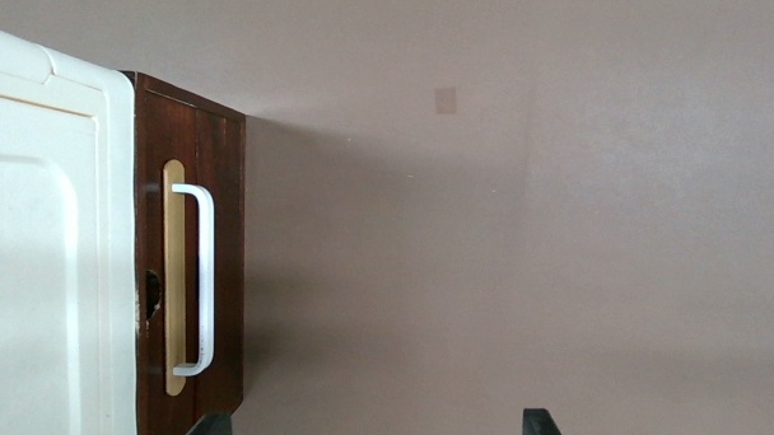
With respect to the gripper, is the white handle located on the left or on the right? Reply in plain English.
Horizontally, the white handle is offset from the gripper to the left.

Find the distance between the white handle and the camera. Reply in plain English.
The white handle lies at roughly 16.6 inches from the camera.

